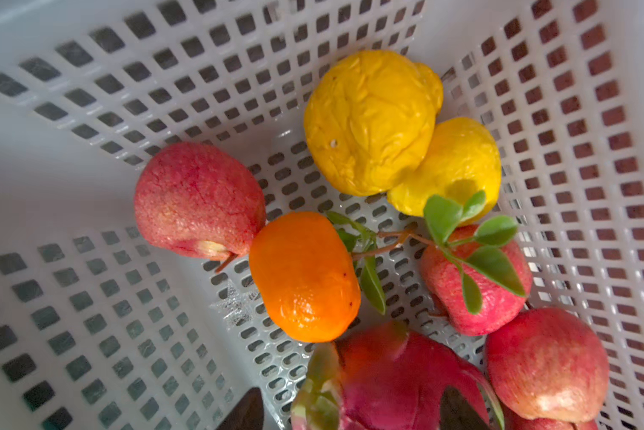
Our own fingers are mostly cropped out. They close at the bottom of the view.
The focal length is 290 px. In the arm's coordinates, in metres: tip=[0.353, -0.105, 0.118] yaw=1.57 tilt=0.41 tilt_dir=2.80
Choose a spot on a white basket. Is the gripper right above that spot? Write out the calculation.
White basket: at (55, 181)
Where the gripper would land: (330, 343)
Gap right in the image: about -0.111 m
Gap up in the image: about 0.072 m
Image right, in the arm's axes = (cos(yaw), sin(yaw)) = (cos(1.57), sin(1.57)) = (0.001, 1.000)
Image up, in the arm's axes = (-sin(yaw), cos(yaw)) = (-1.000, 0.001)
Move = gap right * image right + gap up * image up = -0.111 * (0.001, 1.000) + 0.072 * (-1.000, 0.001) = (-0.072, -0.111) m
Target = tip + move = (0.353, -0.105) + (-0.072, -0.111) = (0.281, -0.216) m
Distance to move = sqrt((-0.072)^2 + (-0.111)^2) = 0.132 m
Lined up (within 0.02 m)? 0.132 >= 0.02, so no
